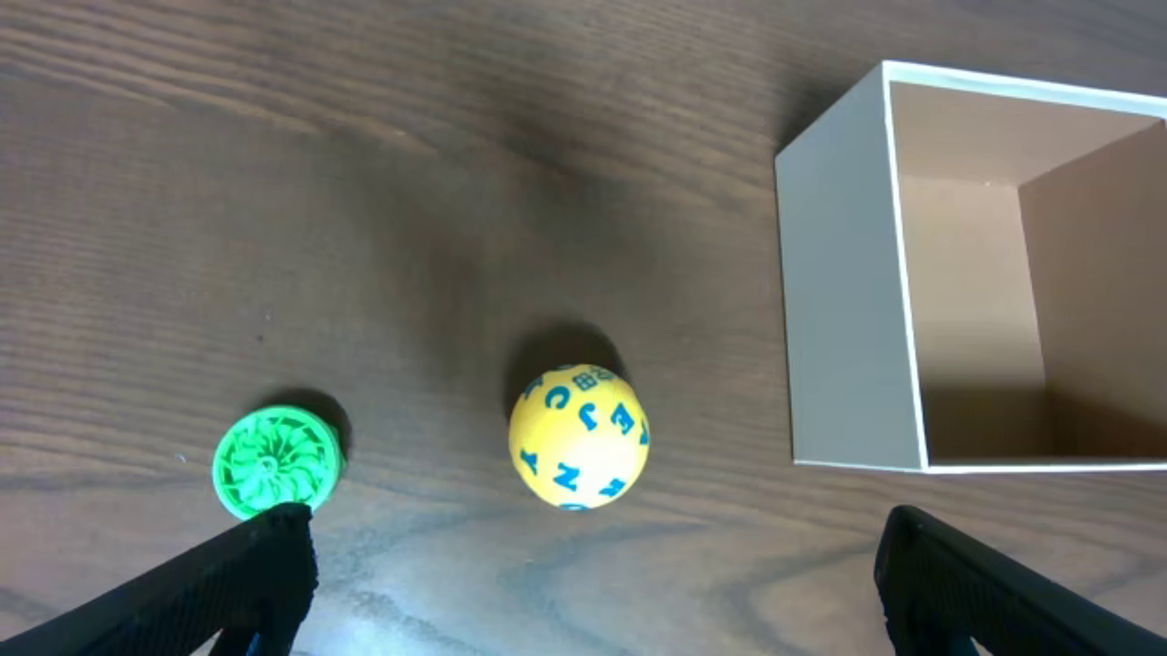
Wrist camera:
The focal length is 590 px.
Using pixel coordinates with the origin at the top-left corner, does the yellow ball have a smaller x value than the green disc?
no

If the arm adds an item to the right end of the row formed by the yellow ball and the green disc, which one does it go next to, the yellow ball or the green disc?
the yellow ball

